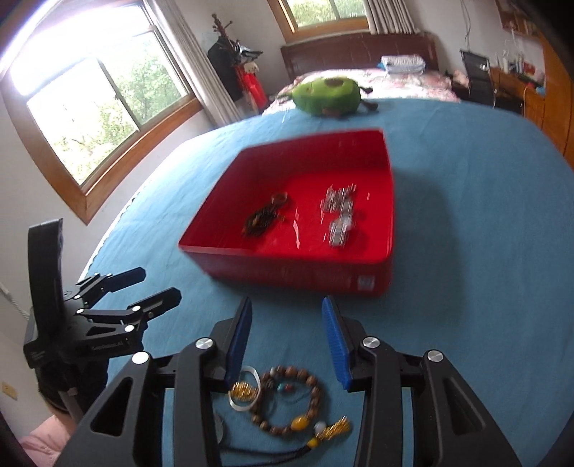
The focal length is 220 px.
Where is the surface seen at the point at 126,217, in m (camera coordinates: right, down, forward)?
(-0.550, -0.098, 0.610)

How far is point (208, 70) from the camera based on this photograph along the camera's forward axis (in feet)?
4.897

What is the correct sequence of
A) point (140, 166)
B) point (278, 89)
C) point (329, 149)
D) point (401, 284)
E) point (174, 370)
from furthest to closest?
point (278, 89), point (140, 166), point (329, 149), point (401, 284), point (174, 370)

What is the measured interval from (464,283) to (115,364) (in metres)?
0.534

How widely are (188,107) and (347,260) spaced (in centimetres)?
213.1

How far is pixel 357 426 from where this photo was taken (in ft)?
0.460

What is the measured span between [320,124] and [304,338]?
1.597 ft

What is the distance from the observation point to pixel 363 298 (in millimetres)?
213

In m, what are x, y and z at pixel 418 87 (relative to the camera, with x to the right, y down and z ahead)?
(1.140, -1.365, 1.290)

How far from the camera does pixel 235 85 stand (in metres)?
1.891

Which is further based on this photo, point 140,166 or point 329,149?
point 140,166

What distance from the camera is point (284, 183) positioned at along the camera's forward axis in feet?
1.250

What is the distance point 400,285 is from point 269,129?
550 millimetres

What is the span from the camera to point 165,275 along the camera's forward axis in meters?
0.344

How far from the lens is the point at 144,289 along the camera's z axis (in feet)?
1.127

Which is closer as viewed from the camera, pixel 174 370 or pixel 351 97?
pixel 174 370

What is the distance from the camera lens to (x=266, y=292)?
259 millimetres
